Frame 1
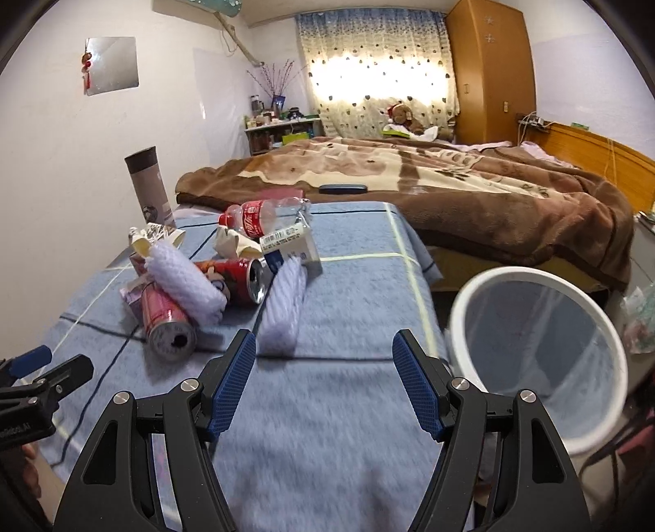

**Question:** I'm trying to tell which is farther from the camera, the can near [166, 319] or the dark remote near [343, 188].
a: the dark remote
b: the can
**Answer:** a: the dark remote

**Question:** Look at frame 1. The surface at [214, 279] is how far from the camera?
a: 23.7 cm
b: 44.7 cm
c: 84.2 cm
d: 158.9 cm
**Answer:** a: 23.7 cm

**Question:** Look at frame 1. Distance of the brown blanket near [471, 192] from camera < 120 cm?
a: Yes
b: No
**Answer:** a: Yes

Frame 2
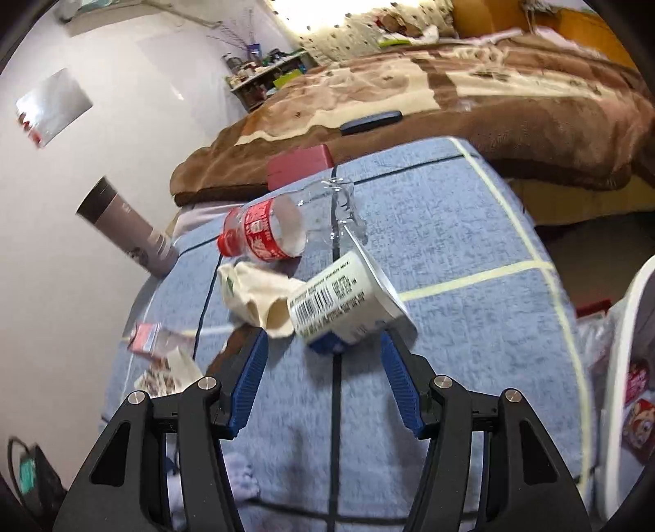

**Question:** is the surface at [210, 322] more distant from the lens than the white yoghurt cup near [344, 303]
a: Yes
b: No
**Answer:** a: Yes

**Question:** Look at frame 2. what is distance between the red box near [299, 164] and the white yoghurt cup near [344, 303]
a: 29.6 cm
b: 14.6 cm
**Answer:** a: 29.6 cm

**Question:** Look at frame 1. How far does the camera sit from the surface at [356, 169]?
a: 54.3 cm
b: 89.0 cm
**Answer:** b: 89.0 cm

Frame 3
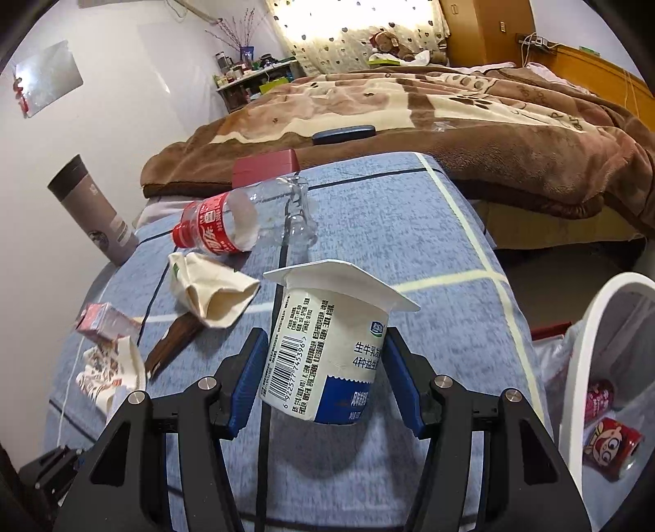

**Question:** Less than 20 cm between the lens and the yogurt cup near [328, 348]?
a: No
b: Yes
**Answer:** b: Yes

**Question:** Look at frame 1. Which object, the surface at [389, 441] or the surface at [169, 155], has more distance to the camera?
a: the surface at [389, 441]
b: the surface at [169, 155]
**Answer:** b: the surface at [169, 155]

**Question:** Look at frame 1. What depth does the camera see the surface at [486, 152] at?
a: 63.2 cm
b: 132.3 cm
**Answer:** b: 132.3 cm

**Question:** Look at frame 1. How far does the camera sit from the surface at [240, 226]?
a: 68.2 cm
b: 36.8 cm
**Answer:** b: 36.8 cm

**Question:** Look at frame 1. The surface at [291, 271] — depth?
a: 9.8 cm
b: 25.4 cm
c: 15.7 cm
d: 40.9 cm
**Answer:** b: 25.4 cm

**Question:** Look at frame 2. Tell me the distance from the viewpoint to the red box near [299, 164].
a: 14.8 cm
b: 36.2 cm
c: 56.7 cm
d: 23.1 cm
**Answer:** b: 36.2 cm

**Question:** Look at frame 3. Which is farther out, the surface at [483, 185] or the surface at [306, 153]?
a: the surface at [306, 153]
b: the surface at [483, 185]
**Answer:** a: the surface at [306, 153]

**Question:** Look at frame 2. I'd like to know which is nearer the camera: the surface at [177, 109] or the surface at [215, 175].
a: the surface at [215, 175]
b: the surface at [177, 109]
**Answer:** a: the surface at [215, 175]

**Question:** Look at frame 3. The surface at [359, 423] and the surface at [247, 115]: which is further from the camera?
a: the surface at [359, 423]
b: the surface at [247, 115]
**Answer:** b: the surface at [247, 115]

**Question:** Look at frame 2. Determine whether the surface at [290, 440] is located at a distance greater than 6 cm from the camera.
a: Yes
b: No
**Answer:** a: Yes

